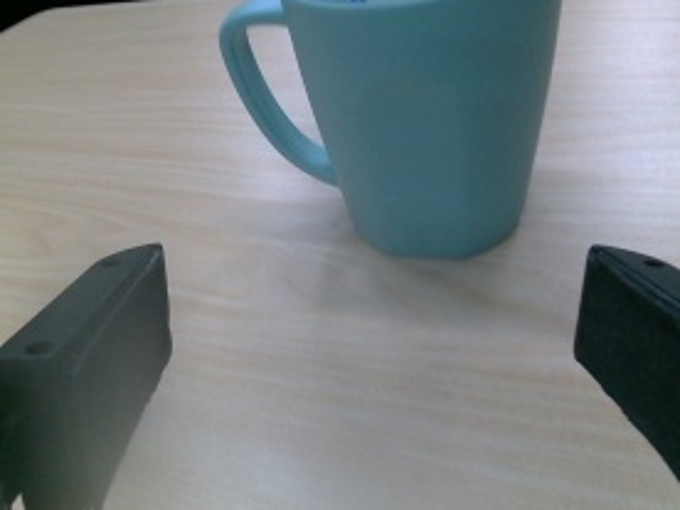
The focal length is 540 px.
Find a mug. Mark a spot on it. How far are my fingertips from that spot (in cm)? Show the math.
Where the fingertips would meet: at (366, 269), depth ≈ 11.2 cm
Mug: at (432, 102), depth ≈ 15.4 cm
Ahead = object depth - fingertip depth = 15.4 - 11.2 = 4.2 cm
Right of the fingertips ≈ 2.2 cm
Down from the fingertips ≈ -4.6 cm
Straight-line distance = √(ahead² + right² + down²) = √(4.2² + 2.2² + (-4.6)²) = 6.6 cm
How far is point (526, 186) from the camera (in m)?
0.20
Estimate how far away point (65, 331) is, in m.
0.07
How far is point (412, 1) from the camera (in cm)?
13.4
